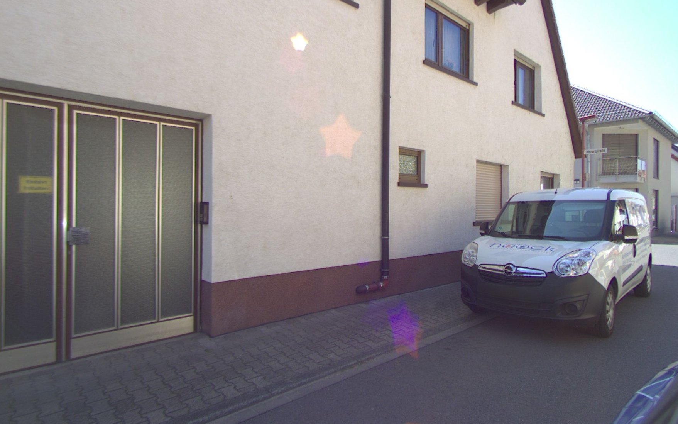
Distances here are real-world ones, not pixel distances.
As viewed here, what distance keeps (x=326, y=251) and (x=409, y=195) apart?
6.74 ft

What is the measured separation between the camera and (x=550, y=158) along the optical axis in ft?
35.9

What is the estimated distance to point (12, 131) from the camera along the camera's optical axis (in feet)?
11.2

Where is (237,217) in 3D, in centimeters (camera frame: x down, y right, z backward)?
(6, -122, -459)

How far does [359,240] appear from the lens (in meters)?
5.97

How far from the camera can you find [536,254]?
4.51 m

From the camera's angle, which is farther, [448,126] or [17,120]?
[448,126]

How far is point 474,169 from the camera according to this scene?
322 inches

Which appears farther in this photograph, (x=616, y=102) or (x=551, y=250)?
(x=616, y=102)

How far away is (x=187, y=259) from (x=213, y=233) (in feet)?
1.41

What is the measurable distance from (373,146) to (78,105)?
3.93 meters

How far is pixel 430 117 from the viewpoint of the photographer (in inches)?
280

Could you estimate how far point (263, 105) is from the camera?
4.81 m

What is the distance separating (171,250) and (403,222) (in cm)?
378

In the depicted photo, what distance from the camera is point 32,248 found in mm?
3536

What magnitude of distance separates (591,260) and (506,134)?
554 centimetres

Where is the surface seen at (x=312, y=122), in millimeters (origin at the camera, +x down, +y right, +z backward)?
(-1202, -374, -5327)

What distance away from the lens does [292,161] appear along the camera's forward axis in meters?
5.11

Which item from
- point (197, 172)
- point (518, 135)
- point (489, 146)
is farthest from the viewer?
point (518, 135)

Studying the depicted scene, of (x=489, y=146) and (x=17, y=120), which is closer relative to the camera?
(x=17, y=120)

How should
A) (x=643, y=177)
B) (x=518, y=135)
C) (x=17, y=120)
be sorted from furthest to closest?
(x=643, y=177)
(x=518, y=135)
(x=17, y=120)

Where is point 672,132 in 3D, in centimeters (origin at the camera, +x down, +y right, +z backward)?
(-456, 1982, -2260)

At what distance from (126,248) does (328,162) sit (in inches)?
110
